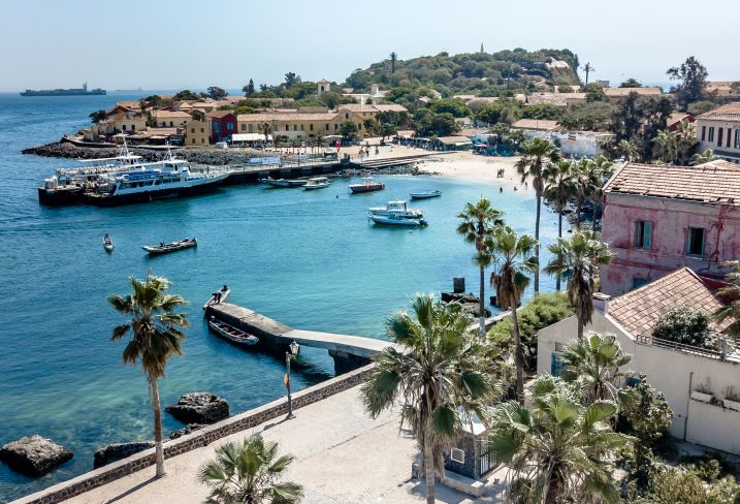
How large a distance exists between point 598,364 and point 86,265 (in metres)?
60.1

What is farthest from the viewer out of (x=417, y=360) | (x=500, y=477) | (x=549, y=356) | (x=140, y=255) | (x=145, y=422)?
(x=140, y=255)

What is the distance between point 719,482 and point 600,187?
100 feet

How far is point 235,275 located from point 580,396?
51055 mm

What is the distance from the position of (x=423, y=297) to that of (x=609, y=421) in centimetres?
912

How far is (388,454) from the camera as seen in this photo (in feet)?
79.8

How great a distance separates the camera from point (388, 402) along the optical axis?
49.7 feet

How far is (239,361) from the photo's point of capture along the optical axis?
43.3m

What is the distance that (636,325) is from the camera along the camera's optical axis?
25.7m

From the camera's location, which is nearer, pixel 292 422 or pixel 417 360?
pixel 417 360

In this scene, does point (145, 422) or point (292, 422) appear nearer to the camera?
point (292, 422)

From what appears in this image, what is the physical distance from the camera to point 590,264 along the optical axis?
24.5 meters

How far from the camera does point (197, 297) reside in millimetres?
56750

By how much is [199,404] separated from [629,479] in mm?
21587

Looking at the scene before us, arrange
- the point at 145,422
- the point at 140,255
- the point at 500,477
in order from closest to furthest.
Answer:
1. the point at 500,477
2. the point at 145,422
3. the point at 140,255

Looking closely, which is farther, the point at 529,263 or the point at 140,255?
the point at 140,255

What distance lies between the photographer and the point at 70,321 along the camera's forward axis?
51719 millimetres

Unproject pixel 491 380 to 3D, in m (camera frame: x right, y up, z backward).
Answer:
(2.61, -2.76, -15.55)

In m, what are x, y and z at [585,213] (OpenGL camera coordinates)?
(23.77, 4.26, -79.88)

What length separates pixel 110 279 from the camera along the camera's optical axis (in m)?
63.9

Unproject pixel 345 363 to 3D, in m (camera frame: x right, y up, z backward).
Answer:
(-1.38, -6.17, -40.28)

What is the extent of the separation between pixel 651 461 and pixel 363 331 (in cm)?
2804

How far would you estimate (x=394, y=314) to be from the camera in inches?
613
